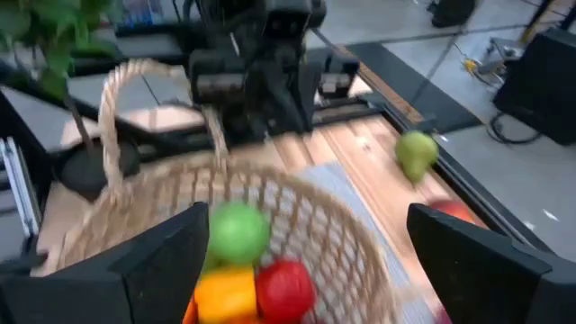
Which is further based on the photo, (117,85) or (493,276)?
(117,85)

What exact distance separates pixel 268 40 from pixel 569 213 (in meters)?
2.121

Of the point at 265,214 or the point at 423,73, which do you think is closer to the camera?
the point at 265,214

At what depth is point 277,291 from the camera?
32.5 centimetres

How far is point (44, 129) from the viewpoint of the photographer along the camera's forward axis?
49.8cm

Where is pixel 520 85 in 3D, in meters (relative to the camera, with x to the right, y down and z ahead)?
(1.696, -0.561, 2.082)

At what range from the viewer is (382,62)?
281.6 cm

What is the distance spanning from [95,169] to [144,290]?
1.518 feet

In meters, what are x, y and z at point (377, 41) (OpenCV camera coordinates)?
(1.003, -1.337, 3.181)

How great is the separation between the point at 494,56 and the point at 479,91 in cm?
77.2

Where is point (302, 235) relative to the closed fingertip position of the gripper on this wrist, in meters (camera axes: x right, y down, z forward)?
(0.013, 0.083, 0.301)

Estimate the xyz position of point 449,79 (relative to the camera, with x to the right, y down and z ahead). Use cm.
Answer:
(151.3, -77.6, 267.4)

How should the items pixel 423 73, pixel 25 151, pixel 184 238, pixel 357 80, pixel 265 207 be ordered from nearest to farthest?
pixel 184 238, pixel 265 207, pixel 25 151, pixel 357 80, pixel 423 73

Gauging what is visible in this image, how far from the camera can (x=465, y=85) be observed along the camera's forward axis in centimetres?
260.7

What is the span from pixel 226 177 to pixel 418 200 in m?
0.387

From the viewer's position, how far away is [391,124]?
707mm

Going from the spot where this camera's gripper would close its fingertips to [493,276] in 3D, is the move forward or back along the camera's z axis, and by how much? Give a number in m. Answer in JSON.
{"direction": "back", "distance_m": 0.041}

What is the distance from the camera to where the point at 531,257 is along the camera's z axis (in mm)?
64

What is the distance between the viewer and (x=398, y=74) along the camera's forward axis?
105.29 inches

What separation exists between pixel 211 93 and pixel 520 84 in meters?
2.562

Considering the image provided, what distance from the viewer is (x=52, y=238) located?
18.27 inches

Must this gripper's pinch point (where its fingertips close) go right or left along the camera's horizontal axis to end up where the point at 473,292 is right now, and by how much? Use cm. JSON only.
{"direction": "right", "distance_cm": 3.8}

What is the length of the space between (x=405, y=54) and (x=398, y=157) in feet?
9.221

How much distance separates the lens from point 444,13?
336.4cm

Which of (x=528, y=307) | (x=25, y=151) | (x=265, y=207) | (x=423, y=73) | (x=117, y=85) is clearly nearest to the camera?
(x=528, y=307)

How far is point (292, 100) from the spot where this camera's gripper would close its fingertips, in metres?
0.183

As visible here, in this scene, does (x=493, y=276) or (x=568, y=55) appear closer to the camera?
(x=493, y=276)
